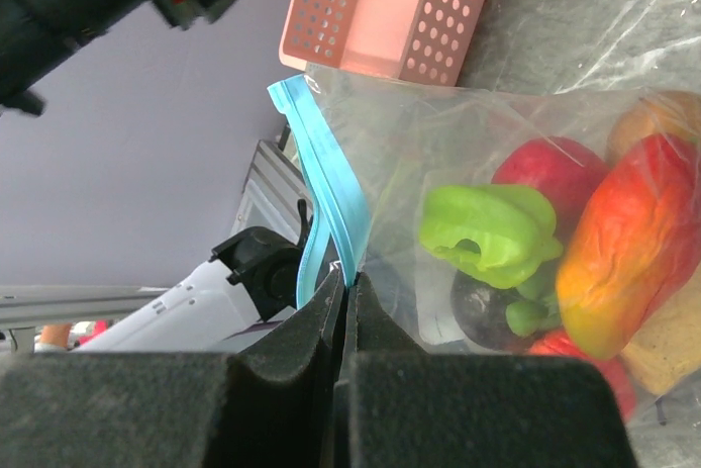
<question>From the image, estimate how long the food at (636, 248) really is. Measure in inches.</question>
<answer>4.6 inches.</answer>
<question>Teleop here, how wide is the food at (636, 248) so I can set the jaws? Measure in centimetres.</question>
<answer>6.0 centimetres.</answer>
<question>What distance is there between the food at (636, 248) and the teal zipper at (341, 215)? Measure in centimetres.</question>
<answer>14.9 centimetres.</answer>
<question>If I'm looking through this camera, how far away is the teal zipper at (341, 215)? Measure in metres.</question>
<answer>0.135 metres.</answer>
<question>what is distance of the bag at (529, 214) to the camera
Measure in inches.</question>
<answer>8.8 inches.</answer>
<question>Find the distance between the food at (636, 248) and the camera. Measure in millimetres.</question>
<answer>202 millimetres.</answer>
